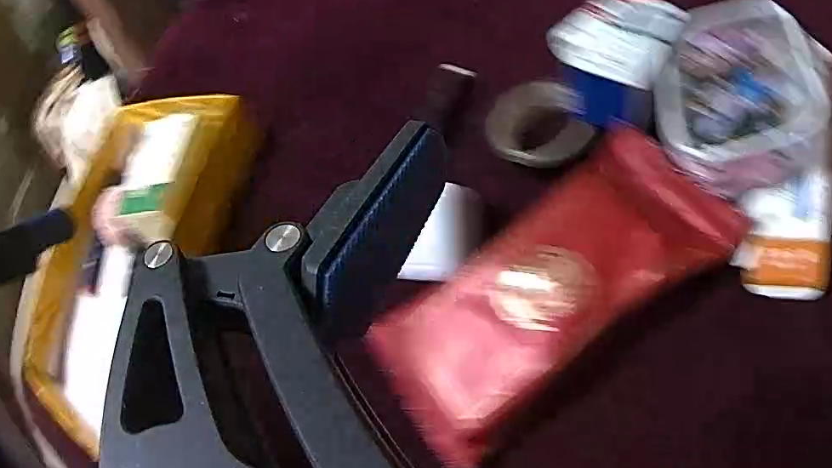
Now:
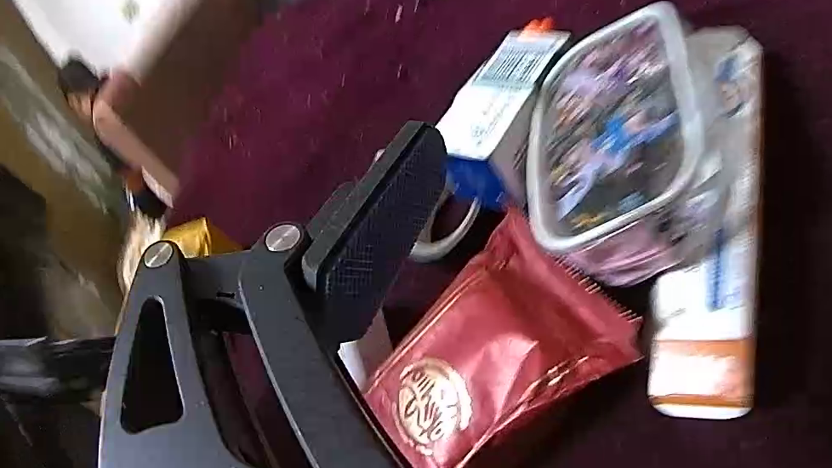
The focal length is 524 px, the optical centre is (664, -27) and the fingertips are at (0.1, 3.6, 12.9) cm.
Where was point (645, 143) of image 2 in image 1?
[772, 96]
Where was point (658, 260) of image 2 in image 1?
[771, 180]
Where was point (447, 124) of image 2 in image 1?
[571, 50]
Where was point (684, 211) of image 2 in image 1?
[797, 149]
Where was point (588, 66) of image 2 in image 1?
[711, 32]
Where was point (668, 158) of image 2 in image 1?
[790, 111]
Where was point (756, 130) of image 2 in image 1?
out of view
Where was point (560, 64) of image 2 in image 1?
[679, 25]
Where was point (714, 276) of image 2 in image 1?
[800, 197]
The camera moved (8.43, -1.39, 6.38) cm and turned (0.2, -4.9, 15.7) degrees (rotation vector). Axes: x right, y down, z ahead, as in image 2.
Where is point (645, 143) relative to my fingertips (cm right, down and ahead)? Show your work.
In image 1: (772, 96)
Lens distortion: small
Without the rotation = (772, 96) rotated by (-0.2, 4.9, -15.7) degrees = (850, 60)
Parallax in x = 850 − 645 = 205 px
Pixels from centre = 850 − 664 = 186 px
Depth = (focal length × move right − pixels from centre × move ahead) / parallax = (524 × 8.43 − 186 × 6.38) / 205 = (4417.32 − 1186.68) / 205 = 3230.64 / 205 = 15.8 cm
Right of the camera ≈ -0.6 cm
Down from the camera ≈ 5.3 cm
From the fingertips = (right, down, depth) − fingertips = (-0.6, 5.3, 15.8) − (0.1, 3.6, 12.9) = (-0.7, 1.7, 2.9) cm
Between the fingers? no
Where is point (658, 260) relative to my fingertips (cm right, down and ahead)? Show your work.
In image 1: (771, 180)
Lens distortion: too large to triangulate
Depth ≈ 14.3 cm
Right of the camera ≈ -0.2 cm
Down from the camera ≈ 8.8 cm
From the fingertips = (right, down, depth) − fingertips = (-0.2, 8.8, 14.3) − (0.1, 3.6, 12.9) = (-0.3, 5.2, 1.4) cm
Between the fingers? no
